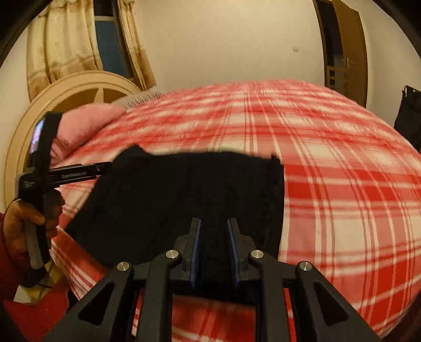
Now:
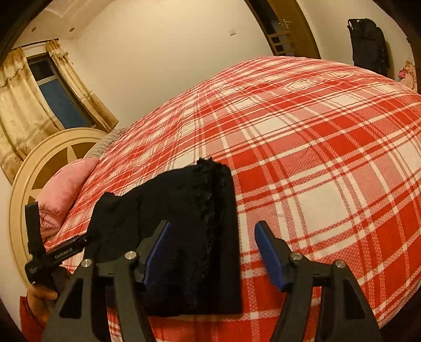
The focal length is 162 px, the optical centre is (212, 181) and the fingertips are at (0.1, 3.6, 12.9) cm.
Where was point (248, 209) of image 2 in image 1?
[292, 214]
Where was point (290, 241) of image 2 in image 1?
[321, 254]
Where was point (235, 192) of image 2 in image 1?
[284, 196]
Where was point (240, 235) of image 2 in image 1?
[282, 235]
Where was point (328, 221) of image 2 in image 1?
[350, 248]
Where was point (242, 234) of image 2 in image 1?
[283, 234]
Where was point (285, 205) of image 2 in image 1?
[323, 222]
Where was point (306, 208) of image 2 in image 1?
[337, 232]
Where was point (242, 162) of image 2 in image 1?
[293, 172]
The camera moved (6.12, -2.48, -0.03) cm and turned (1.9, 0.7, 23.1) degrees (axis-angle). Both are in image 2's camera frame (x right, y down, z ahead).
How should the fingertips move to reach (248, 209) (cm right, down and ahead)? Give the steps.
In image 1: (292, 214)
Lens distortion: too large to triangulate
Estimated depth ≈ 16.9 cm
Right of the camera ≈ 3.9 cm
Down from the camera ≈ 3.0 cm
Offset = (right, down, depth) - fingertips = (3.9, 3.0, 16.9) - (0.1, 3.6, 12.9) = (3.8, -0.6, 4.0) cm
Between the fingers? no
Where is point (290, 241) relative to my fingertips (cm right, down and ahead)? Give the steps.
In image 1: (321, 254)
Lens distortion: too large to triangulate
Estimated depth ≈ 12.5 cm
Right of the camera ≈ 7.0 cm
Down from the camera ≈ 5.4 cm
Offset = (right, down, depth) - fingertips = (7.0, 5.4, 12.5) - (0.1, 3.6, 12.9) = (6.9, 1.8, -0.4) cm
Between the fingers? no
